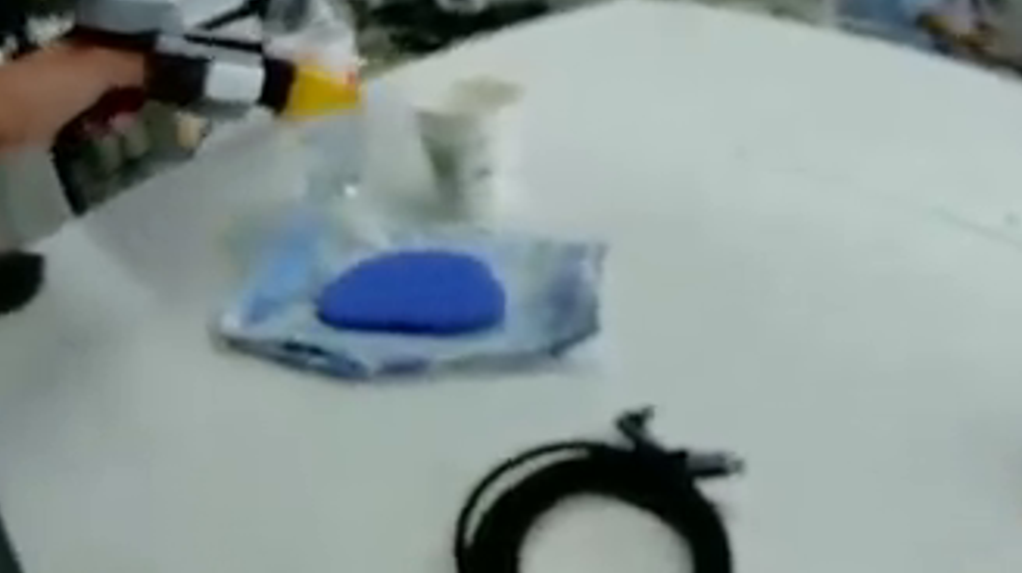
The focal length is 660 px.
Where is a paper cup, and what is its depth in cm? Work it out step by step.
Location: (465, 123)
Opposite edges: (425, 147), (512, 147)
Size in pixels = 512 − 425 = 87 px
True size ≈ 5.7 cm
Depth = focal length × true size / size in pixels = 660 × 5.7 / 87 = 43.2 cm
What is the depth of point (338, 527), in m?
0.25
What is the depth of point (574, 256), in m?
0.38
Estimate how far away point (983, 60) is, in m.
1.68
